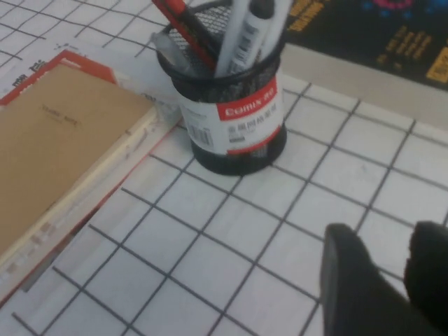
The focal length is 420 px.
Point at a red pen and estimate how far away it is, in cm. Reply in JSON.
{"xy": [203, 42], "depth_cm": 30.7}
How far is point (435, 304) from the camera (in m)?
0.098
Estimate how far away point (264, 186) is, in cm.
33.2
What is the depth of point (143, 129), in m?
0.368
